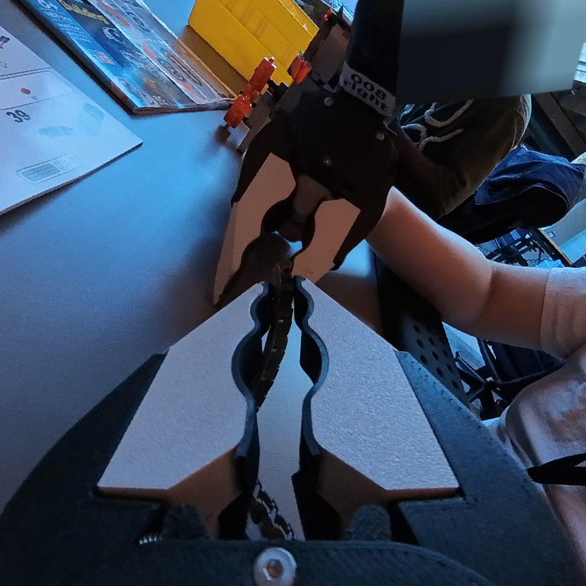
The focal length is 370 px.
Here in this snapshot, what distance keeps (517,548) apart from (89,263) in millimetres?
193

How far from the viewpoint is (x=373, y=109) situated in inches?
9.86

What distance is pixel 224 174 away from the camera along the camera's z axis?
33.8 cm

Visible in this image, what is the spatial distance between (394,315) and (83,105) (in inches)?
12.16

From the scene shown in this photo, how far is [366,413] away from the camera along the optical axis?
0.077 metres

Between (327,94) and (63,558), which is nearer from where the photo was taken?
(63,558)

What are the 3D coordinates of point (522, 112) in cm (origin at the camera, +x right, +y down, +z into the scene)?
(59.7, -46.5, 100.3)

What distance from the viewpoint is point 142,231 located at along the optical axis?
8.65 inches

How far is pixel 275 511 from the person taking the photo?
15.0cm

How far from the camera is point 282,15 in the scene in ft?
1.666

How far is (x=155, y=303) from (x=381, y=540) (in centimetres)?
16.8

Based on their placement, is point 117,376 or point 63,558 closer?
point 63,558

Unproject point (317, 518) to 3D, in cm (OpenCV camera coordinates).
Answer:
(1.1, 11.3, 17.5)

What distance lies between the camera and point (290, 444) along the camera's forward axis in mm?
196

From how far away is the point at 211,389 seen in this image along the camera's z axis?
0.083m

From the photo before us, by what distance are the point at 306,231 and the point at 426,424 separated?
0.184 m
